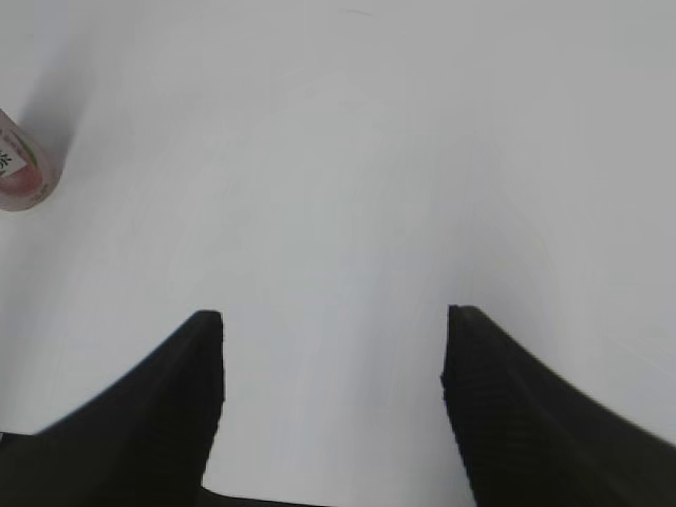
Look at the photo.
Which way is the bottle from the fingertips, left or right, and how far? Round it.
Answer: Left 25 centimeters.
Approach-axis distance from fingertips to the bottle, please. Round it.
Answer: 33 centimeters.
